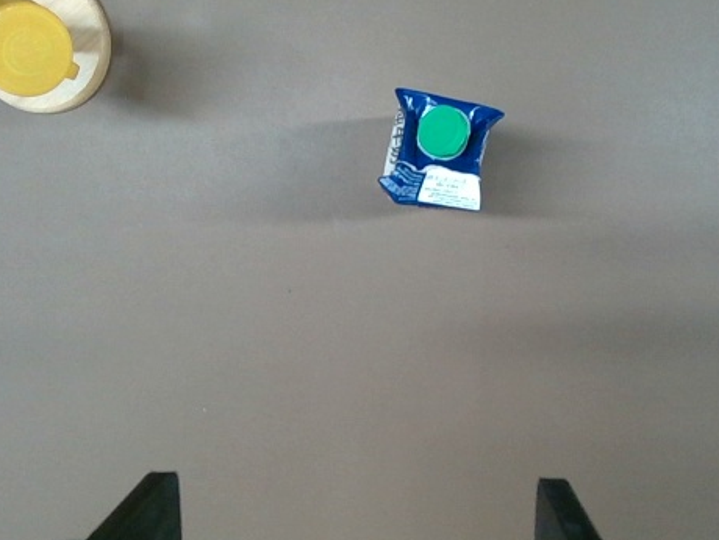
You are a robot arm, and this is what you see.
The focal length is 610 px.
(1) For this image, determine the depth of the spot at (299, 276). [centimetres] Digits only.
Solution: 60.0
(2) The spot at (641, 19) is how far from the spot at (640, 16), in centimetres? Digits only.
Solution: 0.3
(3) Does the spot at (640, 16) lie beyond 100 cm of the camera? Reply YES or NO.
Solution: NO.
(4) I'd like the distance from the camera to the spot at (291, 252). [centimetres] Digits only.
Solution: 59.7
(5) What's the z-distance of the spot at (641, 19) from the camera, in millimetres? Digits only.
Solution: 532
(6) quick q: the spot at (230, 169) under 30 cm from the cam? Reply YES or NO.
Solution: NO.
